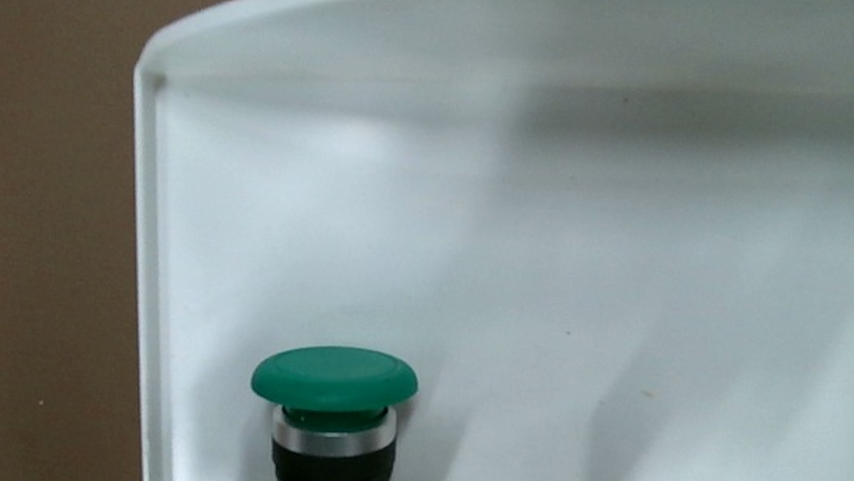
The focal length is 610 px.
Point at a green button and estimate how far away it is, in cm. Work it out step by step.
Pixel: (312, 379)
Endpoints: (253, 386), (415, 377)
Span in pixels = sqrt((415 - 253)**2 + (386 - 377)**2) = 162 px
Real span ~ 3.9 cm
Distance from the camera = focal length * real span / span in pixels = 610 * 3.9 / 162 = 14.7 cm
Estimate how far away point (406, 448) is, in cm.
17.3
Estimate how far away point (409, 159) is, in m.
0.166
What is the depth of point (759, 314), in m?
0.173
